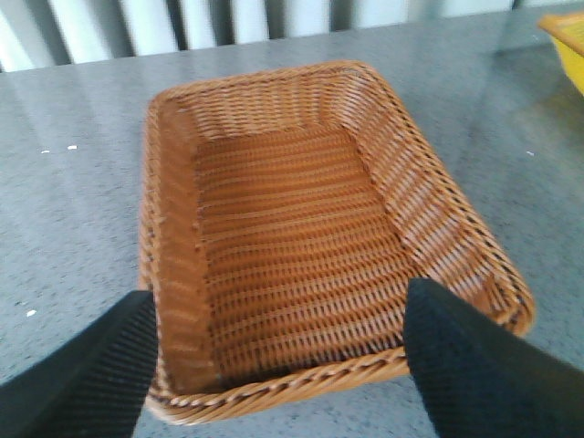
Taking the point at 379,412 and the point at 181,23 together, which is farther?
the point at 181,23

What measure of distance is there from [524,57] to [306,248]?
1.458 ft

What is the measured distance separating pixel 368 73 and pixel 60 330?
37.0 cm

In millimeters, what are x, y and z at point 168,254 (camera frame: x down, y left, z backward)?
(40, 90, -326)

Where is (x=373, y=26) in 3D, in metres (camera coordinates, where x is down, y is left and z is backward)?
(-0.264, -0.124, -0.687)

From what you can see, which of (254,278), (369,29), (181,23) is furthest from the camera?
(369,29)

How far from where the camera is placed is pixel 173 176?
1.318 feet

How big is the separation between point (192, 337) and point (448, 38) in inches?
22.13

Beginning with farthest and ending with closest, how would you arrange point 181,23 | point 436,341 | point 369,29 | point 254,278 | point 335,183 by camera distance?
point 369,29, point 181,23, point 335,183, point 254,278, point 436,341

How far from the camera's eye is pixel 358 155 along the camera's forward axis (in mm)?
461

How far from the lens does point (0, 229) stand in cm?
42.3

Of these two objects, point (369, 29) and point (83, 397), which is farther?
point (369, 29)

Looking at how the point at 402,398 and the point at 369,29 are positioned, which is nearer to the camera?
the point at 402,398

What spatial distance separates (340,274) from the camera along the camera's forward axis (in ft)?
1.182

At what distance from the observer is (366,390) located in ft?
1.011

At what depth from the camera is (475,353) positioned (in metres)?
0.079

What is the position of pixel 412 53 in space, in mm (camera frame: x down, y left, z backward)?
(-204, -169, -630)

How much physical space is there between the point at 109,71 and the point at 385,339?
1.680ft

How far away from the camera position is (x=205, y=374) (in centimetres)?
29.9

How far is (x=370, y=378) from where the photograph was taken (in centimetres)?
24.6

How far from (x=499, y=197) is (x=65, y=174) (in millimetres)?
440

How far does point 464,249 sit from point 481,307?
0.142 feet

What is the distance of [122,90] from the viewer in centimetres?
58.1
